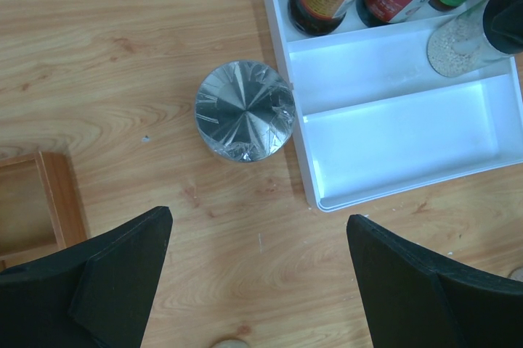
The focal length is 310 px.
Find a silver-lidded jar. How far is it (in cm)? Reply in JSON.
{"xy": [243, 108], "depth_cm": 20.9}
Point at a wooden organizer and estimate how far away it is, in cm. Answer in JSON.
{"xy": [12, 209], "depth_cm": 32.9}
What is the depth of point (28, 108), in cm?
33.4
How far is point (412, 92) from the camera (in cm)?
38.7
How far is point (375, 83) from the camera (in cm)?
38.1
